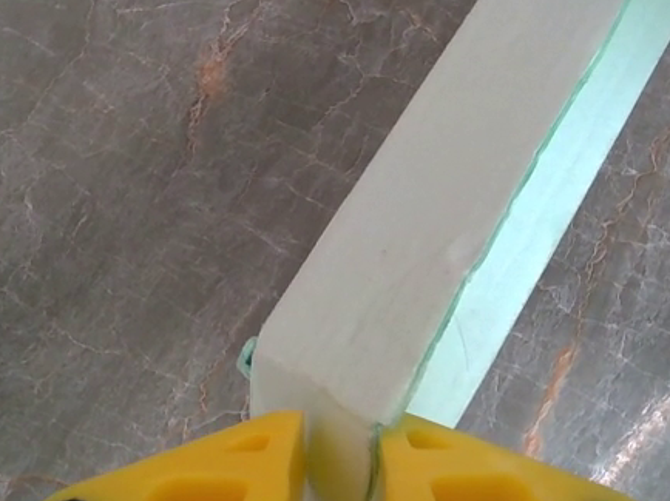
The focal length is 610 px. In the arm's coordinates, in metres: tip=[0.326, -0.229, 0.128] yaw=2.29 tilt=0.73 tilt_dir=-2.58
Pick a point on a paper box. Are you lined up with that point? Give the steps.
Paper box: pixel (491, 121)
Going straight down, the gripper lands at: (336, 438)
Gap right in the picture ≈ 0.026 m
Gap up in the picture ≈ 0.051 m
Picture right, in the arm's axes = (cos(yaw), sin(yaw)) = (cos(2.29), sin(2.29)) = (-0.659, 0.752)
Picture up, in the arm's axes = (-sin(yaw), cos(yaw)) = (-0.752, -0.659)
Move = gap right · picture right + gap up · picture up = 0.026 · (-0.659, 0.752) + 0.051 · (-0.752, -0.659) = (-0.055, -0.014) m
Goal = tip + move = (0.326, -0.229) + (-0.055, -0.014) = (0.271, -0.243) m
Distance to move = √((-0.055)² + (-0.014)²) = 0.057 m
Lined up (within 0.02 m)? 0.057 ≥ 0.02, so no
